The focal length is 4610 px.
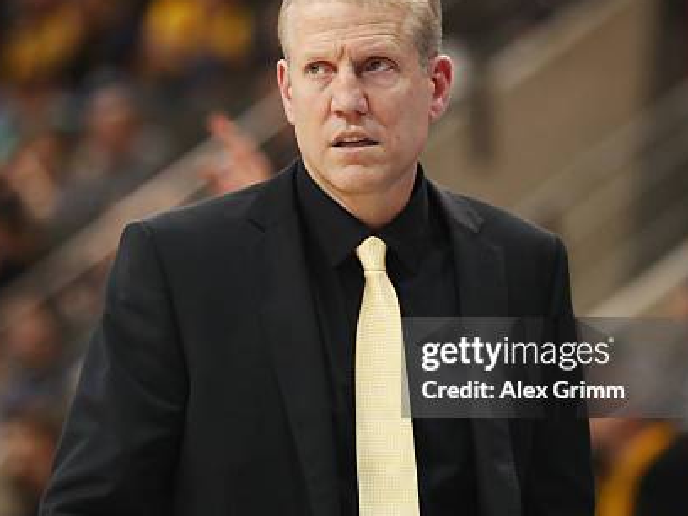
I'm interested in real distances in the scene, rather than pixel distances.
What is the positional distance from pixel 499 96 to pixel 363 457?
1495 centimetres

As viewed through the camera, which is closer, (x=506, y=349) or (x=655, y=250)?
(x=506, y=349)

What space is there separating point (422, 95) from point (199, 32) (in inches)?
697

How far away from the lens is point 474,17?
21.9 m

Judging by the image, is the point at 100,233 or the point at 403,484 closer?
the point at 403,484

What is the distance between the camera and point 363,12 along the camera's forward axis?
6.54m

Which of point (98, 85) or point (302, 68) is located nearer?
point (302, 68)

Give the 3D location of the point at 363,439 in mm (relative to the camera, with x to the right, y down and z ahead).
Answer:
(28, 263, 6676)

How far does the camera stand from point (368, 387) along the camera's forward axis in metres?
6.74

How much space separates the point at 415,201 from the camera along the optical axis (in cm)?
697

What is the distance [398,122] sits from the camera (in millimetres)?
6676

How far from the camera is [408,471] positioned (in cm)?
665

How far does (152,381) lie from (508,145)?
14115 mm

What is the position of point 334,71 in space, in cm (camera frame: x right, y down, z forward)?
(-1, -27, 661)

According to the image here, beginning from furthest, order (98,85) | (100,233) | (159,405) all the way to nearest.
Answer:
(98,85)
(100,233)
(159,405)

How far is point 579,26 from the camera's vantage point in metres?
22.8

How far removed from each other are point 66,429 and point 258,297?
1.16 ft

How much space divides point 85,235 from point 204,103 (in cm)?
180

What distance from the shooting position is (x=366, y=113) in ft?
21.7

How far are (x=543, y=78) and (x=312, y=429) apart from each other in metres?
15.6

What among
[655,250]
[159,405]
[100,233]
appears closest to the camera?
[159,405]

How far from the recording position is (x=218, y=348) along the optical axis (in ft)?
21.8

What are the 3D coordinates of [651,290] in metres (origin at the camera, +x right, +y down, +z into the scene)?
(1.08, 0.12, 16.12)
